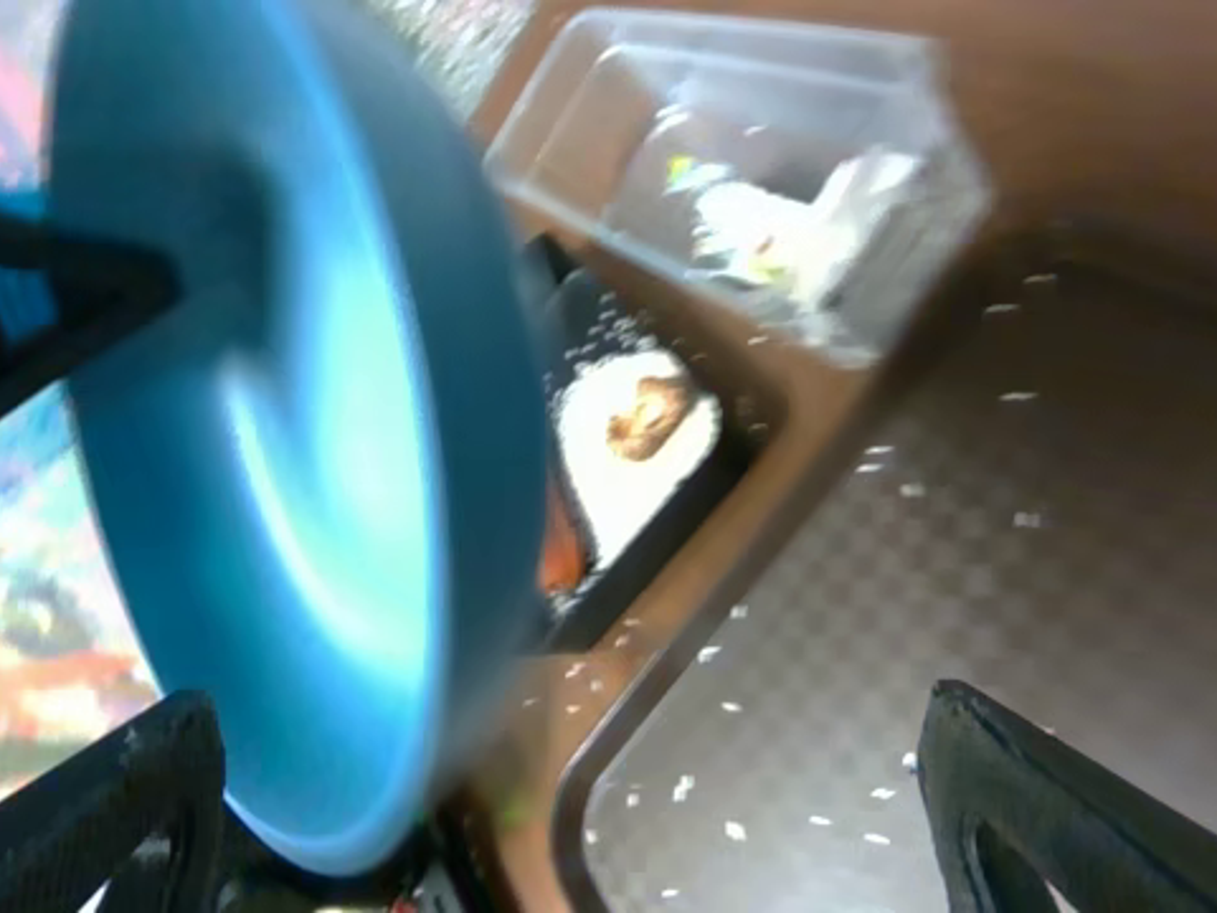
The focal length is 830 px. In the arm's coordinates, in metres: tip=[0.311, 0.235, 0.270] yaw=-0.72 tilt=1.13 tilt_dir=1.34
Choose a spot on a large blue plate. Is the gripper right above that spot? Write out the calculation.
Large blue plate: pixel (313, 422)
Where the gripper would land: (1177, 851)
Offset right in the image ≈ -0.132 m
Offset up in the image ≈ 0.109 m
Image right, in the arm's axes = (cos(yaw), sin(yaw)) = (cos(-0.72), sin(-0.72)) = (0.752, -0.659)
Image up, in the arm's axes = (-sin(yaw), cos(yaw)) = (0.659, 0.752)
Move = offset right × image right + offset up × image up = -0.132 × (0.752, -0.659) + 0.109 × (0.659, 0.752) = (-0.027, 0.169) m
New position = tip + move = (0.311, 0.235) + (-0.027, 0.169) = (0.284, 0.404) m
Length of the move = √((-0.027)² + 0.169²) = 0.171 m
Lined up (within 0.02 m)? 0.171 ≥ 0.02, so no
